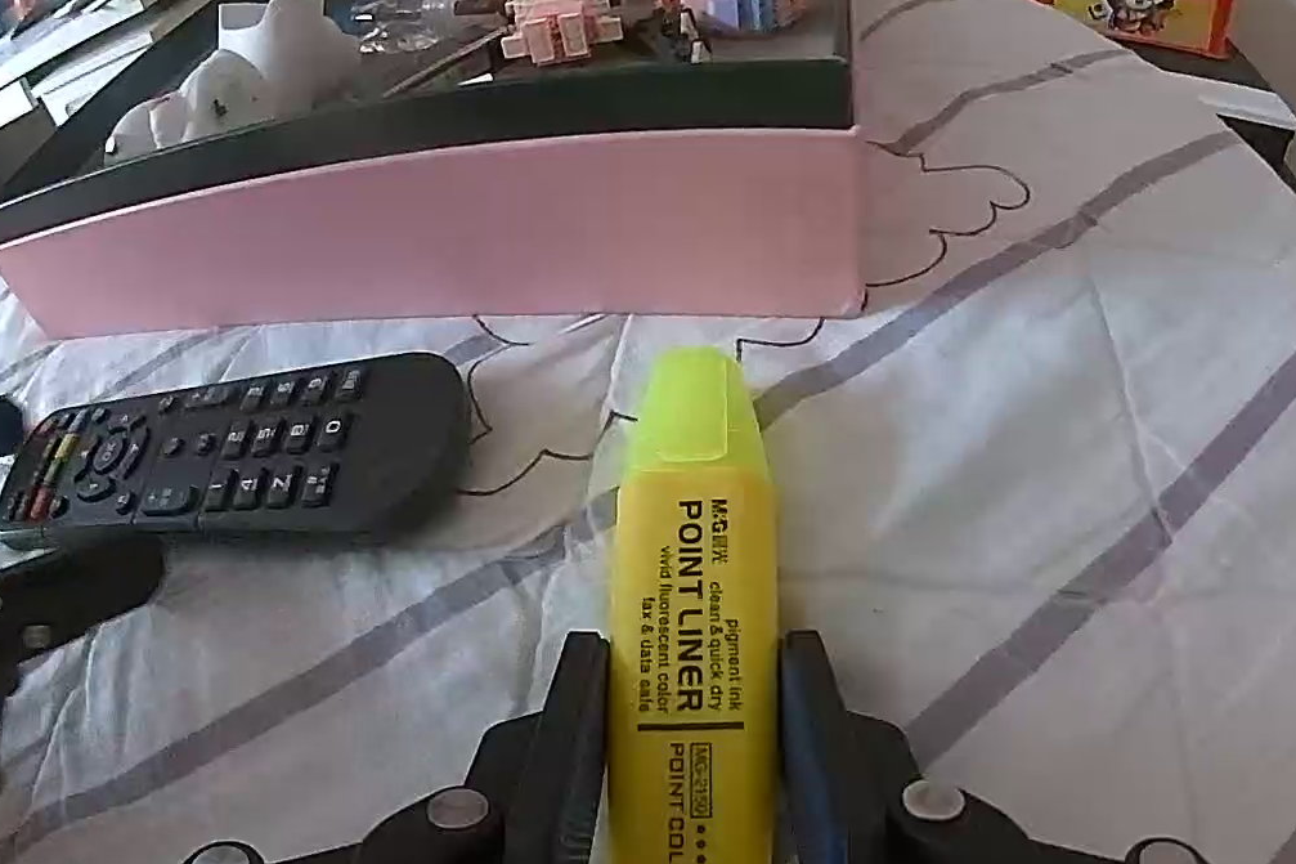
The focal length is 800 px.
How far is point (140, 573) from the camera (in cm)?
13.7
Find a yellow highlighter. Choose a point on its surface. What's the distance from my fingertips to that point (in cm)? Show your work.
Where the fingertips would meet: pixel (692, 678), depth ≈ 12.9 cm
Yellow highlighter: pixel (691, 568), depth ≈ 11.5 cm
Ahead = object depth − fingertip depth = 11.5 − 12.9 = -1.4 cm
Right of the fingertips ≈ 0.0 cm
Down from the fingertips ≈ -2.1 cm
Straight-line distance = √(ahead² + right² + down²) = √((-1.4)² + 0.0² + (-2.1)²) = 2.5 cm
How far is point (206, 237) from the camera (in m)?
0.17
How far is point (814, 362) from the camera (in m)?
0.16
